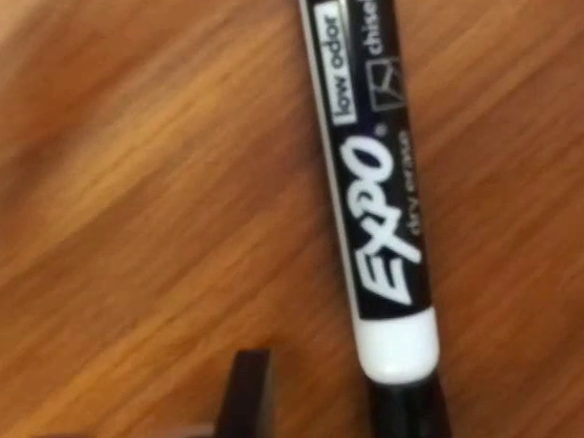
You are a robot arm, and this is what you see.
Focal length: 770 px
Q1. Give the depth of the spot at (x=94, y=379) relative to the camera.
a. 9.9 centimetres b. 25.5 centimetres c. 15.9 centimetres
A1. c. 15.9 centimetres

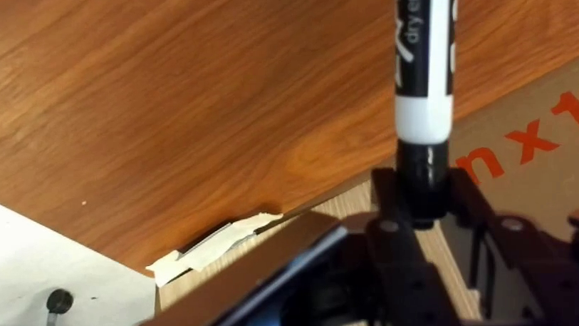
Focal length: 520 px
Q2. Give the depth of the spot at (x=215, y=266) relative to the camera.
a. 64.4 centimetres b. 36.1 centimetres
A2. b. 36.1 centimetres

